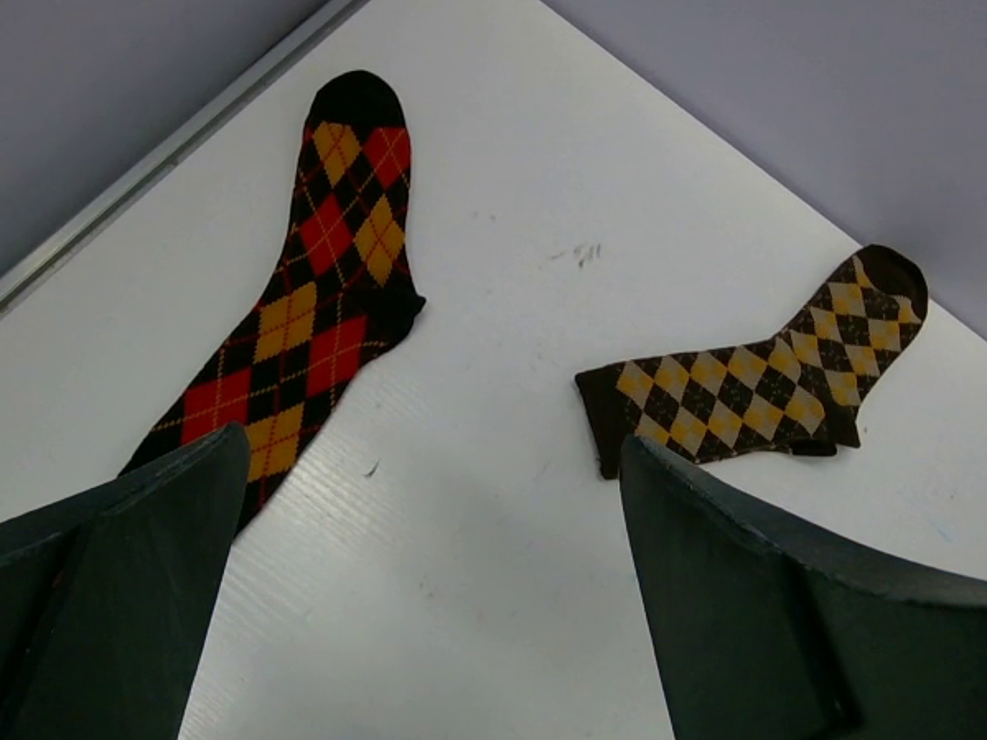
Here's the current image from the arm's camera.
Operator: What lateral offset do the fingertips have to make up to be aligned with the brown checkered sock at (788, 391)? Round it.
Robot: right 23 centimeters
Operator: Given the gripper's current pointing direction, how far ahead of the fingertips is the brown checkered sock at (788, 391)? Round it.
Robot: 20 centimeters
